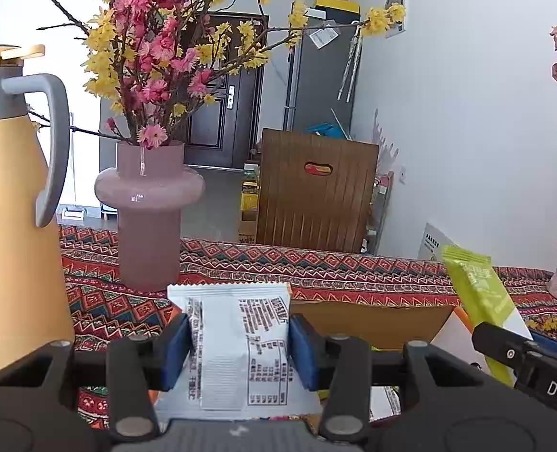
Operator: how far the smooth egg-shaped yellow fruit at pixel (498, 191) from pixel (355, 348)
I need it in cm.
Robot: There isn't a smooth egg-shaped yellow fruit in this view.
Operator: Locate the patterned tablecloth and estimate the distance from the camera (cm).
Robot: (341, 269), 62.3 centimeters
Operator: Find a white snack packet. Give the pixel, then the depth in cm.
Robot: (240, 346), 12.2 centimeters
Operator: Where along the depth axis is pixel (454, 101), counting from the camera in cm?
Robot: 139.3 centimeters
